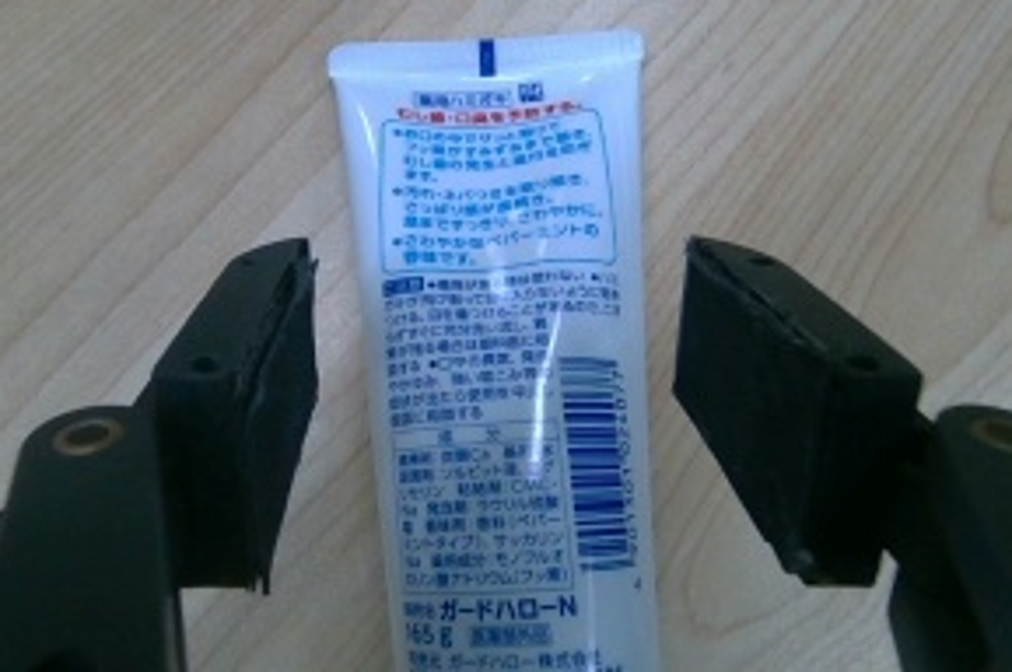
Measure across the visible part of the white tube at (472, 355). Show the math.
Real span ≈ 4.8 cm
Endpoints: (370, 358), (647, 351)
Span in the image = √((647 − 370)² + (358 − 351)²) = 277 px
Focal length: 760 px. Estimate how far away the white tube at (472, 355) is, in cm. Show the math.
Depth = focal length × real span / span in the image = 760 × 4.8 / 277 = 13.2 cm
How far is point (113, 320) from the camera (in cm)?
15.0
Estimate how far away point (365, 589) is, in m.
0.141
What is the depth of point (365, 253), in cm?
13.5
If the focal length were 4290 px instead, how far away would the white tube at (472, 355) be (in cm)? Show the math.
Depth = focal length × real span / span in the image = 4290 × 4.8 / 277 = 74.3 cm
